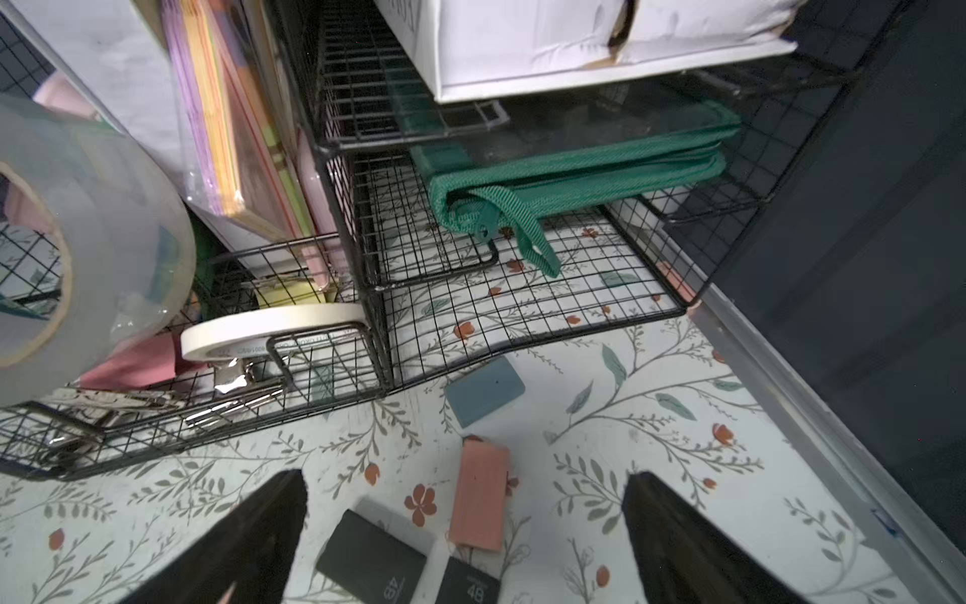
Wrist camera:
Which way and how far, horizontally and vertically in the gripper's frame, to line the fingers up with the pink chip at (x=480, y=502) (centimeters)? 0.5 to the right, then 7.0 down
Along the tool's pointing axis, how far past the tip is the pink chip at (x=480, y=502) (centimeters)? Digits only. 4.3
